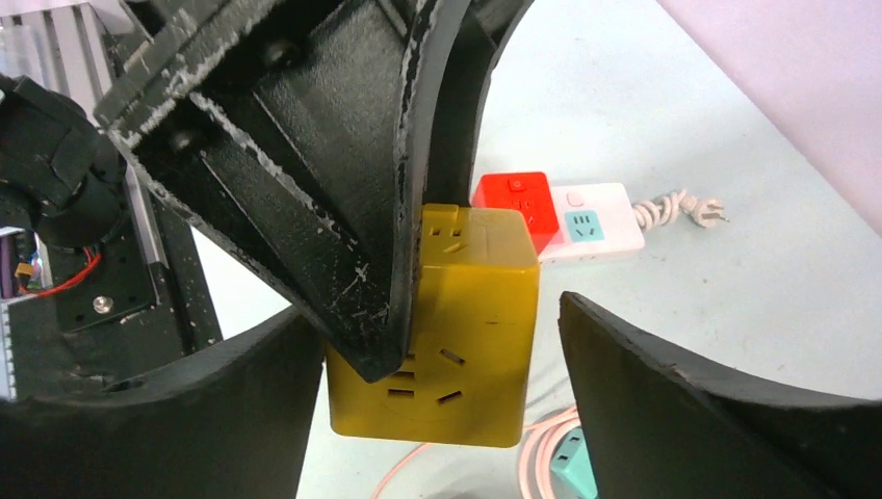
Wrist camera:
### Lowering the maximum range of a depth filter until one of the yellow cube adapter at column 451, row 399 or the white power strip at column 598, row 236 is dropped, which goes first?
the white power strip

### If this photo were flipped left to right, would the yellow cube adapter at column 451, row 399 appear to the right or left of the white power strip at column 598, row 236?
right

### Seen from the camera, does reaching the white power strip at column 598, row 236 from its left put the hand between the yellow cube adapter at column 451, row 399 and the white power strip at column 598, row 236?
yes

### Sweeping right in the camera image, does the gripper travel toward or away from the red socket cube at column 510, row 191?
toward

